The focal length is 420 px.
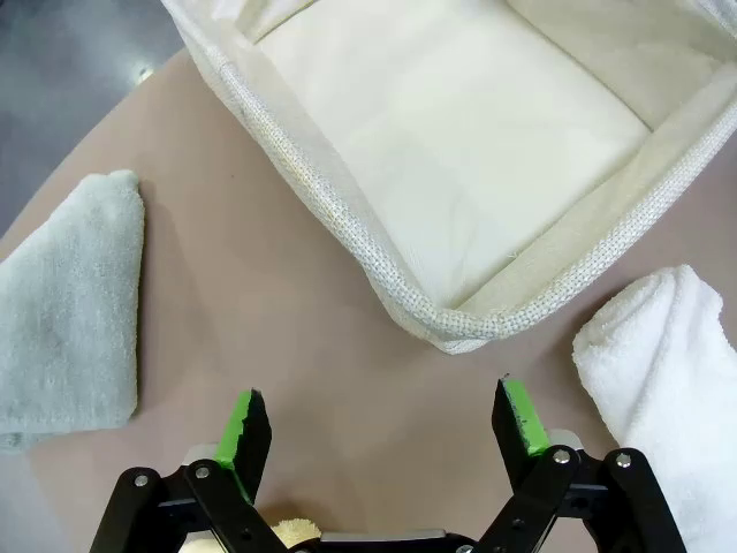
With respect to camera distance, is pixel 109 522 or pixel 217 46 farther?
pixel 217 46

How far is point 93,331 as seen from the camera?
224 millimetres

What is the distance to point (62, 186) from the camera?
302mm

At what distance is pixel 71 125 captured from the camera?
143.3cm

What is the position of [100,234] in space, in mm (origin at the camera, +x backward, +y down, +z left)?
(-233, -30, 173)

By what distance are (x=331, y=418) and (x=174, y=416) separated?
0.11 m

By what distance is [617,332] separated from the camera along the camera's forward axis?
16.9 centimetres

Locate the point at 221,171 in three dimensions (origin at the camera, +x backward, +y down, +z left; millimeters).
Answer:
(-274, -76, 101)

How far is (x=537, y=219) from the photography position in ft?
0.77

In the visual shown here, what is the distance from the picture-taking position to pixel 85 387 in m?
0.21

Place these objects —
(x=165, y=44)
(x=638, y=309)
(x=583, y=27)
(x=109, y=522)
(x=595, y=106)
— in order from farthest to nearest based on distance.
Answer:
(x=165, y=44)
(x=595, y=106)
(x=583, y=27)
(x=638, y=309)
(x=109, y=522)

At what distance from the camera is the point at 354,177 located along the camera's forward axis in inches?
9.91

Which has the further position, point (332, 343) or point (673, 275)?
point (332, 343)

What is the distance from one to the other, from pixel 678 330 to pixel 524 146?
0.14 m

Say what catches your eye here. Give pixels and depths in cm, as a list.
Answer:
- white roll (674, 368): 15.2 cm
- pale teal folded towel (69, 311): 20.9 cm

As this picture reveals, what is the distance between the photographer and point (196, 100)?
285 mm

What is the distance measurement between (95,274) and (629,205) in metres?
0.28

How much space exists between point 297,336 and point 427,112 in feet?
0.54
